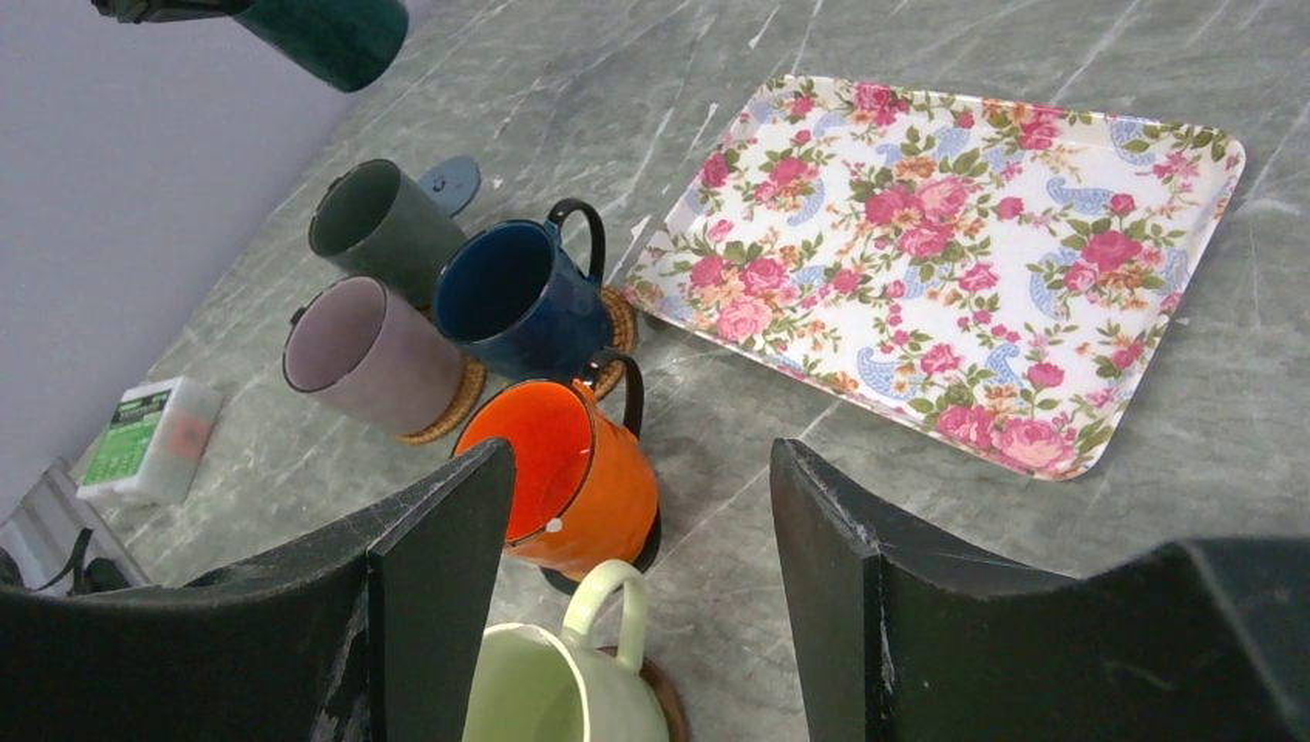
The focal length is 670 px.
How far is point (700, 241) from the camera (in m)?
0.469
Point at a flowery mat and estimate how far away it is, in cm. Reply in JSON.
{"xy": [943, 263], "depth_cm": 38.3}
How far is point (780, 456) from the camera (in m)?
0.134
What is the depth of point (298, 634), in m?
0.063
